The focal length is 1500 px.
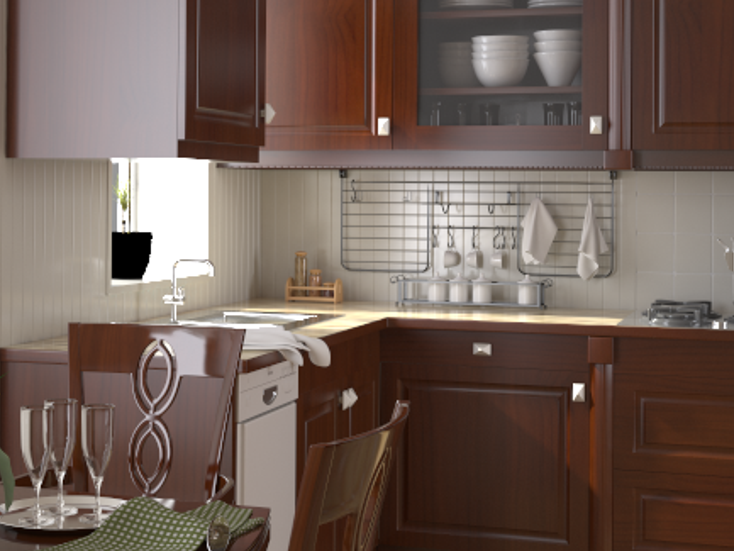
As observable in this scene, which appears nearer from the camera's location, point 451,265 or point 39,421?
point 39,421

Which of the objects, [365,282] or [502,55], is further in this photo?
[365,282]

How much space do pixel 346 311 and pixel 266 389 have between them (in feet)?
3.84

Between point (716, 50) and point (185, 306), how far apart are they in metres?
1.73

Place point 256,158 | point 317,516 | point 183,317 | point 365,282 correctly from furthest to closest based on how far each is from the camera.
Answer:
point 365,282 → point 183,317 → point 256,158 → point 317,516

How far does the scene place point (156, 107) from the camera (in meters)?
3.35

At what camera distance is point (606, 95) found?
442 centimetres

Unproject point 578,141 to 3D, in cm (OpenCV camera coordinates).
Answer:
(62, -40, 445)

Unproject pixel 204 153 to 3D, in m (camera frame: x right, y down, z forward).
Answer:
(-0.38, -0.29, 3.50)

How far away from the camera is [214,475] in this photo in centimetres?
263

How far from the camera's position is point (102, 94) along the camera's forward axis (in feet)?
11.1

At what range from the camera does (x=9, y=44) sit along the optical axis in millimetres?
3442

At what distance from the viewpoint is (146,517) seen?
5.92 feet

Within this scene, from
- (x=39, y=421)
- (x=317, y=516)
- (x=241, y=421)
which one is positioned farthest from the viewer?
(x=241, y=421)

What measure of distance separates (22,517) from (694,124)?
2.90m

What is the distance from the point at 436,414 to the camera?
14.7ft

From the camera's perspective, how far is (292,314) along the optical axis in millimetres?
4446

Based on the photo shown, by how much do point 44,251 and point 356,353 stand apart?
39.9 inches

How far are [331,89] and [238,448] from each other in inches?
63.5

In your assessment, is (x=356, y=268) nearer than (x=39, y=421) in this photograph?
No

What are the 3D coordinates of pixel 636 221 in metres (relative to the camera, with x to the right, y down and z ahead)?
(0.86, -0.18, 4.87)

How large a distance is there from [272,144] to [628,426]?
1.37 m

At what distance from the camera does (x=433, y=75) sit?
4557 millimetres
